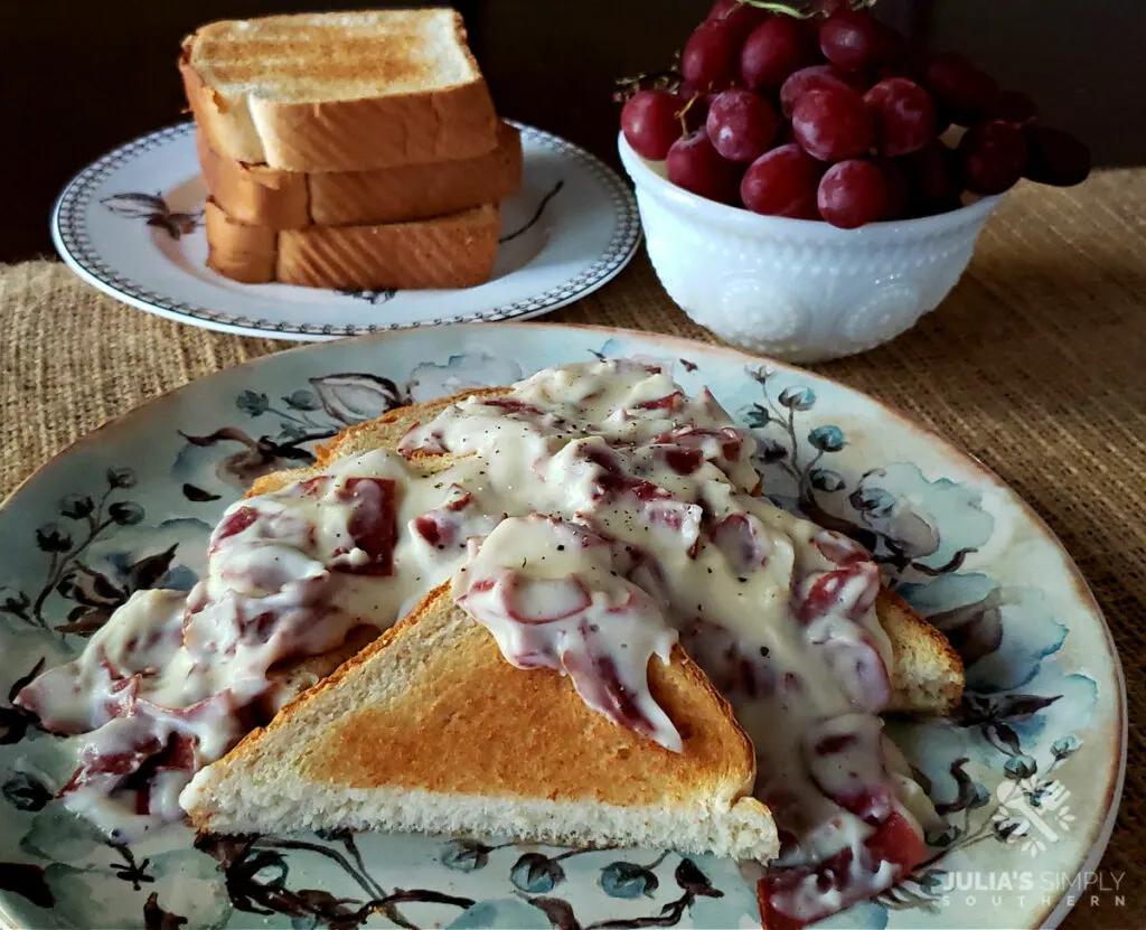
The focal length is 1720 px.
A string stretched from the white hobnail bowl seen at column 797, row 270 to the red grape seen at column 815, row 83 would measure 59 millimeters.
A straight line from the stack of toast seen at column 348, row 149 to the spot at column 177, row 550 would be 193 millimeters long.
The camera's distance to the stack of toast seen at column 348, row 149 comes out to 613 millimeters.
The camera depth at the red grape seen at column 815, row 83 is 525 millimeters.
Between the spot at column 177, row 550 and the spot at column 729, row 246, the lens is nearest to the spot at column 177, row 550.
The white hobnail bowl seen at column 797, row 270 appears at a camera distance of 549 millimeters.
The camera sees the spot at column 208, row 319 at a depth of 578 millimeters.
